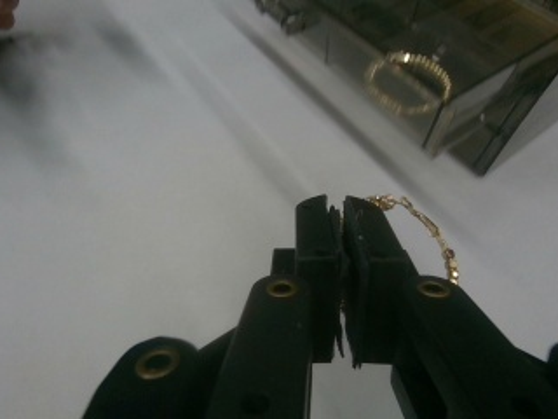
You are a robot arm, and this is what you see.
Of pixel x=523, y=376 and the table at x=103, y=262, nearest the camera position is pixel x=523, y=376.
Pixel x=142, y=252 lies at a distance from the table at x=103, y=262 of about two centimetres.
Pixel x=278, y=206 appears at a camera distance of twenty-four centimetres.
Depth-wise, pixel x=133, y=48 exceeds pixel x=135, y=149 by six centimetres.
